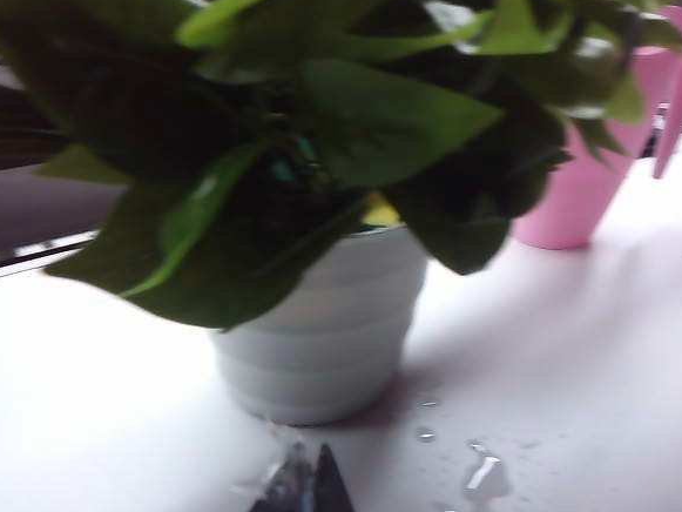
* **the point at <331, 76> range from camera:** 0.119 m
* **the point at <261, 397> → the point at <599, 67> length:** 0.237 m
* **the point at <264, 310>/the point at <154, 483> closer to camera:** The point at <264, 310>
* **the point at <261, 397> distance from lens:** 0.302 m
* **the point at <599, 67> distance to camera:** 0.140 m
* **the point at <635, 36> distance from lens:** 0.140 m
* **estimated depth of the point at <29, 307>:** 0.423 m
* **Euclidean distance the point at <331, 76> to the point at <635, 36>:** 0.085 m
